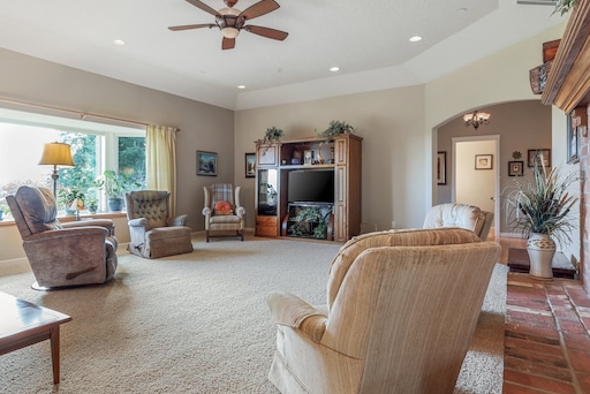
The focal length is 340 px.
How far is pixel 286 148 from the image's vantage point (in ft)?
23.0

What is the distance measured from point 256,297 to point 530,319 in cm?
207

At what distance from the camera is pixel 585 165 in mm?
2600

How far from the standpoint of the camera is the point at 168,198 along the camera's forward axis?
575cm

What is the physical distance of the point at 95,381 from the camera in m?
1.79

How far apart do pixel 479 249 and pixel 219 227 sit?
5.39 metres

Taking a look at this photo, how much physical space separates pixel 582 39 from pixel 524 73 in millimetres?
3582

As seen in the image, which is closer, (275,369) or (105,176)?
(275,369)

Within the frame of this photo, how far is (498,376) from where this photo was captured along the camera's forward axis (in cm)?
200

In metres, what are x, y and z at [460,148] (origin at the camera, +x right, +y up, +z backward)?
(3.91, 1.18, -8.47)

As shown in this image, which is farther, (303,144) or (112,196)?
(303,144)

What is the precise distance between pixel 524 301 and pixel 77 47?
5.71 metres

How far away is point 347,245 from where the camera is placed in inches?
50.9

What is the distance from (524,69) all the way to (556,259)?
9.13 feet

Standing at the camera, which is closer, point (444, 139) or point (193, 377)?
point (193, 377)

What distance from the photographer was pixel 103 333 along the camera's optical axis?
236 centimetres

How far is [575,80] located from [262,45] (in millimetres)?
3719

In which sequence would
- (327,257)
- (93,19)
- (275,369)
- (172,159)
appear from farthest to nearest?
(172,159), (327,257), (93,19), (275,369)

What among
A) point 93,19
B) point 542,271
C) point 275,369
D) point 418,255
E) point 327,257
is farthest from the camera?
point 327,257

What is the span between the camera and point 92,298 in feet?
10.0

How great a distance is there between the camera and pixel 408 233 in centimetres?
128

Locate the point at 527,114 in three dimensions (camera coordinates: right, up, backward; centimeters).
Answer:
(463, 166, -721)

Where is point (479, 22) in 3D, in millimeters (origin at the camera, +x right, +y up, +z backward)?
(2253, 2145, -4333)
